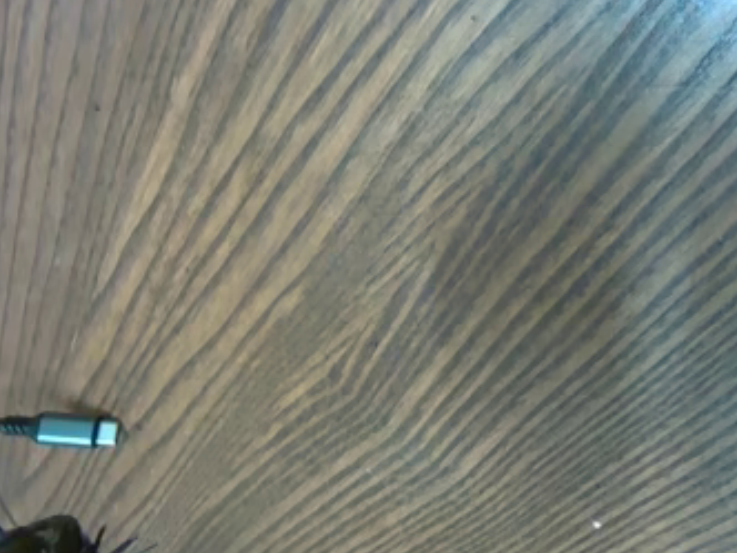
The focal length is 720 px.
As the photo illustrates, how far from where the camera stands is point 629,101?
117mm

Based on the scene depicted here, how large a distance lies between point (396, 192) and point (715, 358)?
0.072 meters

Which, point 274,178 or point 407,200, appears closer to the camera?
point 407,200

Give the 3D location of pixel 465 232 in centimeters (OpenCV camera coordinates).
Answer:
(2.0, -0.9, 14.7)

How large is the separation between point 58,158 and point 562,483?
16.6 centimetres

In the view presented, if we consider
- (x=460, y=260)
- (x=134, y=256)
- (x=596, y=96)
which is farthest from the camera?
(x=134, y=256)

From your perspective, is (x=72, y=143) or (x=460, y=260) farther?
(x=72, y=143)

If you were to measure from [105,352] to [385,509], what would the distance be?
0.360ft

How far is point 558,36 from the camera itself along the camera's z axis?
0.396 feet

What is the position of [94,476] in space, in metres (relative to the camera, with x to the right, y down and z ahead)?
(-0.104, 0.077, 0.291)

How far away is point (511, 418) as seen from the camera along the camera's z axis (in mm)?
159

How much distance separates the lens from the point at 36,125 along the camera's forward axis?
0.219m

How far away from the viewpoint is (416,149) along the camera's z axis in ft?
0.481

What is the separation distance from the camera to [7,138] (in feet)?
0.754

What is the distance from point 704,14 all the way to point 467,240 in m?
0.062

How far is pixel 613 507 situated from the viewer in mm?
152

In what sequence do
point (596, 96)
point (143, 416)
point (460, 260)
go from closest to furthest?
point (596, 96) < point (460, 260) < point (143, 416)

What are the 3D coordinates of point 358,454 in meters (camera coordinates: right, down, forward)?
(-0.002, 0.048, 0.195)

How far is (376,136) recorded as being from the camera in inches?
5.95

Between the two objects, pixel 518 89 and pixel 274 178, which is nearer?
pixel 518 89

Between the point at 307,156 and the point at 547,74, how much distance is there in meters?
0.060

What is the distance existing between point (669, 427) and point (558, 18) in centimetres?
8.0

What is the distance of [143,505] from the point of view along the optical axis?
0.278 meters
